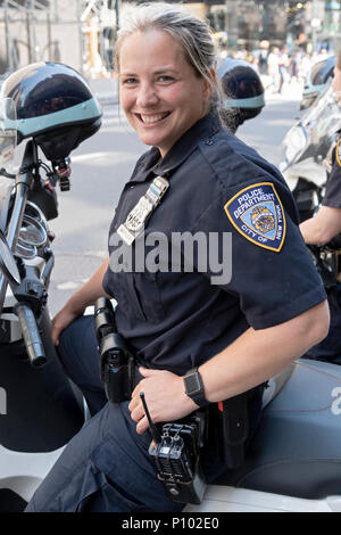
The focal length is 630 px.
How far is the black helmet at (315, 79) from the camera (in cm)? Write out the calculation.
Edges: (336, 59), (299, 106)
Real size ≈ 36.5 cm
Size in pixels = √((336 - 299)² + (106 - 59)²) = 60 px
Distance from the camera = focal length × real size / size in pixels = 630 × 36.5 / 60 = 383.2 cm
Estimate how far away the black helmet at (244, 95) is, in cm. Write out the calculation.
Edges: (227, 57), (234, 133)
Real size ≈ 34.5 cm
Size in pixels = √((234 - 227)² + (133 - 57)²) = 76 px
Distance from the camera = focal length × real size / size in pixels = 630 × 34.5 / 76 = 286.0 cm
